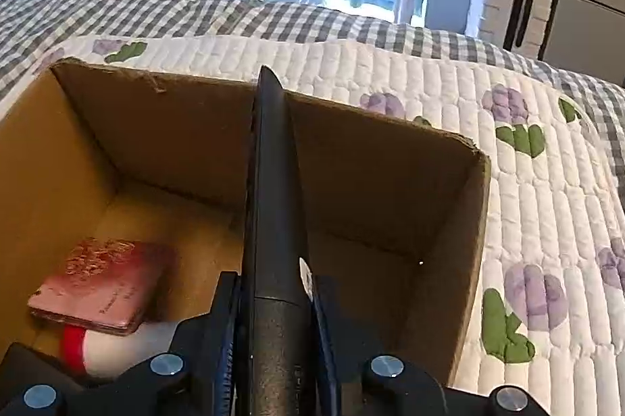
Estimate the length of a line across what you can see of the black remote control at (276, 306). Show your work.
Real size ≈ 1.8 cm
Endpoints: (239, 307), (312, 306)
Size in the image = sqrt((312 - 239)^2 + (307 - 306)^2) = 73 px
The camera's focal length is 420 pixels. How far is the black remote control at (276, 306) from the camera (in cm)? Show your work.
Depth = focal length * real size / size in the image = 420 * 1.8 / 73 = 10.4 cm
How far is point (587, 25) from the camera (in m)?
1.19
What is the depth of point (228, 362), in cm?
8.2
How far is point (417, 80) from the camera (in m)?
0.33
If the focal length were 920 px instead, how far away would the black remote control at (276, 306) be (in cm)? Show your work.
Depth = focal length * real size / size in the image = 920 * 1.8 / 73 = 22.7 cm
